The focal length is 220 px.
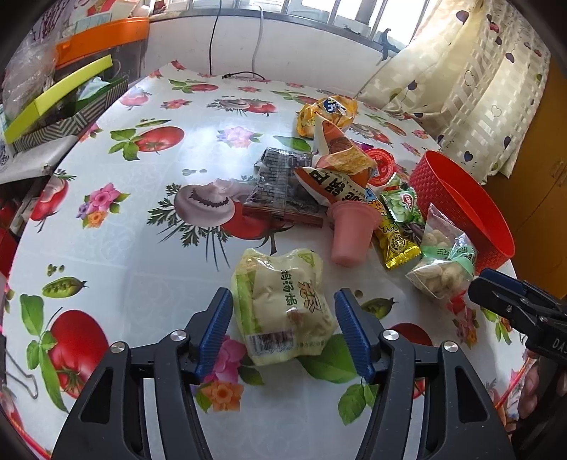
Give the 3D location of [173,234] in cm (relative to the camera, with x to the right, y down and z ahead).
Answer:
(-8.3, -0.2, 15.3)

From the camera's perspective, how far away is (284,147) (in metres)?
0.258

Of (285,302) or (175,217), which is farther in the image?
(175,217)

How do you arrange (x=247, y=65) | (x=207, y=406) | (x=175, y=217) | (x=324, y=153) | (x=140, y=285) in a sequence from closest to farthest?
(x=207, y=406), (x=140, y=285), (x=175, y=217), (x=324, y=153), (x=247, y=65)

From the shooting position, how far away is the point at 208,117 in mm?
275

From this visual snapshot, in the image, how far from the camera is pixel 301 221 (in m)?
0.182

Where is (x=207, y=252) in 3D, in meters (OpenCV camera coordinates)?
(-0.053, 0.011, 0.151)

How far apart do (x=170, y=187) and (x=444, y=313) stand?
0.955ft

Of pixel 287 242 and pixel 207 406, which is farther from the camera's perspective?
pixel 287 242

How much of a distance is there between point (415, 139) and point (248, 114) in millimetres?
465

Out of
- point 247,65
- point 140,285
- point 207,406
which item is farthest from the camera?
point 247,65

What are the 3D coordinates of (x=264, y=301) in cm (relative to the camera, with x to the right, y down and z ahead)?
(-1.0, 3.6, 12.0)

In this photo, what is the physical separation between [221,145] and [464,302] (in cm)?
29.7

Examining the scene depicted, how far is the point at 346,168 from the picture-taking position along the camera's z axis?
0.157 meters

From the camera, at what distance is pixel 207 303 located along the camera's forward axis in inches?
5.13

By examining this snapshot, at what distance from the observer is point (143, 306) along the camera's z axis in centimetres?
11.7

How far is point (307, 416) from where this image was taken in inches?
3.88

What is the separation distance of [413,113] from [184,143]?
0.690 meters

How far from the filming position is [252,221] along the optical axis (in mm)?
177

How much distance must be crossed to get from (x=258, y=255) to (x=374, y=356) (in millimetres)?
94

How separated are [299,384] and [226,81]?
1.905 ft

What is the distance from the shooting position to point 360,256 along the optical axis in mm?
154

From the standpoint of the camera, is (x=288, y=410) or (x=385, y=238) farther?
(x=385, y=238)
